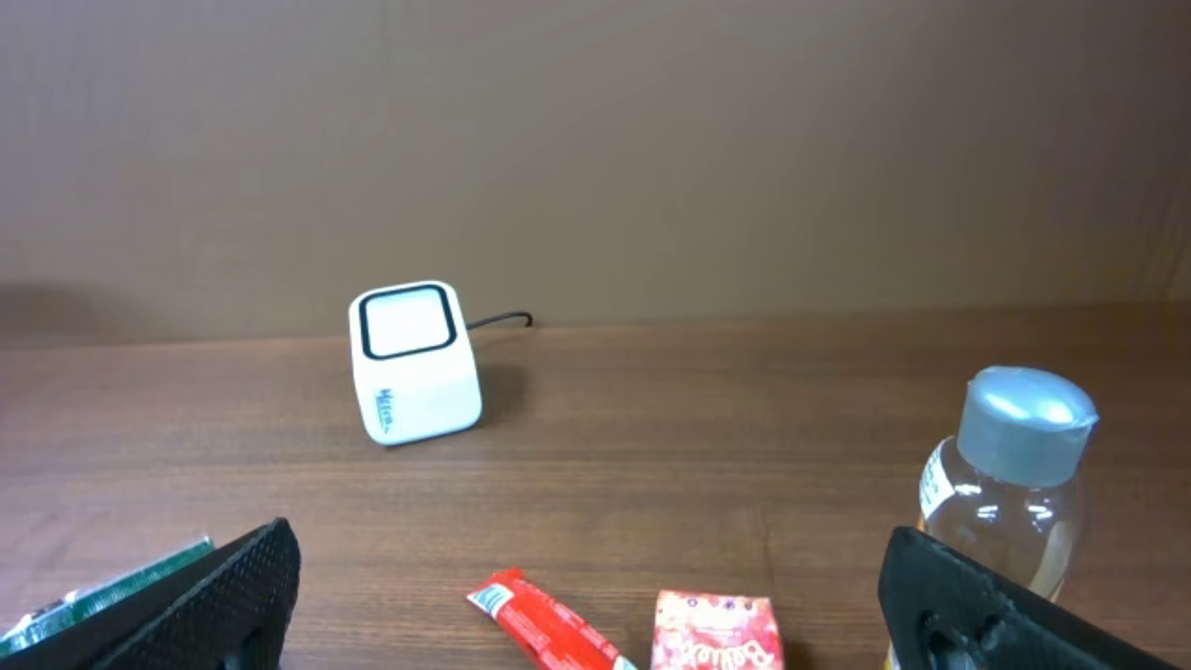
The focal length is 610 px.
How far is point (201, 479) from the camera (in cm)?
43.8
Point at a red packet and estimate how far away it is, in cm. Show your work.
Position in the image: (713, 629)
Edge pixels: (655, 630), (776, 630)
Size in the image = 776 - 655 = 121 px
Physical size ~ 5.3 cm
Depth = focal length * physical size / size in the image = 610 * 5.3 / 121 = 26.7 cm
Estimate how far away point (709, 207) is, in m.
0.585
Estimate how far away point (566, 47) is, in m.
0.532
